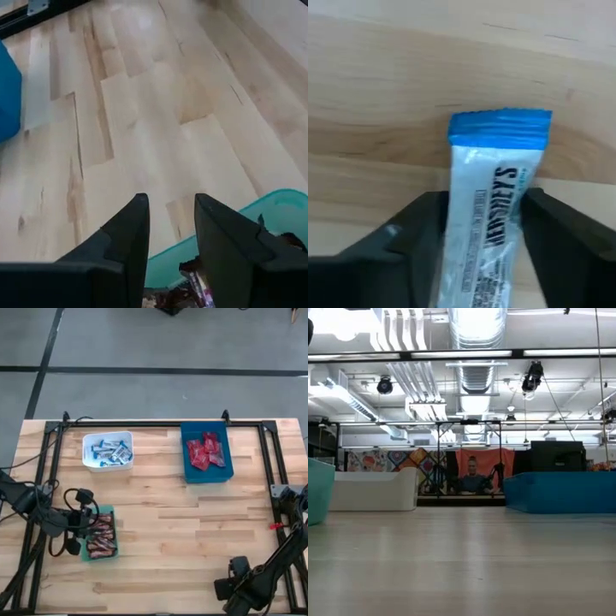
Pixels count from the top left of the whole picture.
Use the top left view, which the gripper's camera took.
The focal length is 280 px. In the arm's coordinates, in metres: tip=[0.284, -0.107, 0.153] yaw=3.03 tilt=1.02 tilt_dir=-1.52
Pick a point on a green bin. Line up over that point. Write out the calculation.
Green bin: at (294, 217)
Spot straight below the gripper: (208, 290)
Error right in the picture ≈ 0.071 m
Error up in the picture ≈ 0.035 m
Picture right, in the arm's axes = (cos(yaw), sin(yaw)) = (cos(3.03), sin(3.03)) = (-0.994, 0.111)
Picture up, in the arm's axes = (-sin(yaw), cos(yaw)) = (-0.111, -0.994)
Move = error right · picture right + error up · picture up = 0.071 · (-0.994, 0.111) + 0.035 · (-0.111, -0.994) = (-0.074, -0.027) m
New position = tip + move = (0.284, -0.107) + (-0.074, -0.027) = (0.210, -0.134) m
Distance to move = √((-0.074)² + (-0.027)²) = 0.079 m
Lined up before moving (within 0.02 m)? 0.079 ≥ 0.02, so no
